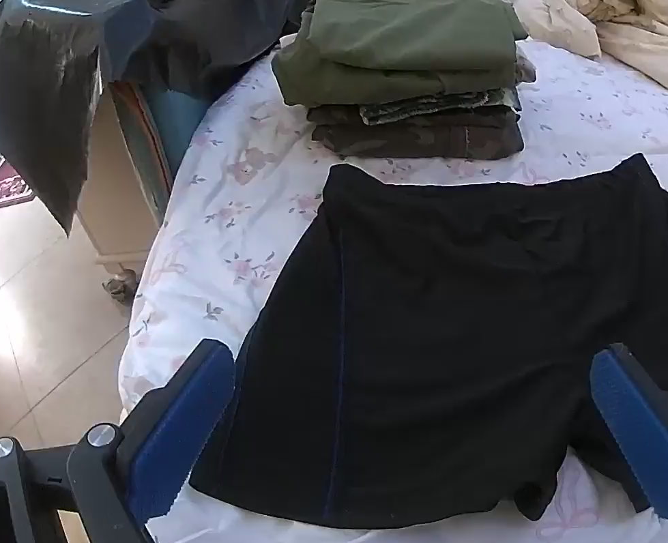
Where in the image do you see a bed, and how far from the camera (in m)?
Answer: <647, 127>, 0.497 m
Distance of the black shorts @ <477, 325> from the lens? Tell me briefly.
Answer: 0.318 m or so.
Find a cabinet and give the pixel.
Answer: <122, 203>
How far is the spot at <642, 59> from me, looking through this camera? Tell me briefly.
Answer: Roughly 0.661 m.
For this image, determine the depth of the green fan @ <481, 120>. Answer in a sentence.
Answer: I can't see the green fan here.
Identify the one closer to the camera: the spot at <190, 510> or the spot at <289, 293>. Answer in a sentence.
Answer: The spot at <190, 510> is closer.
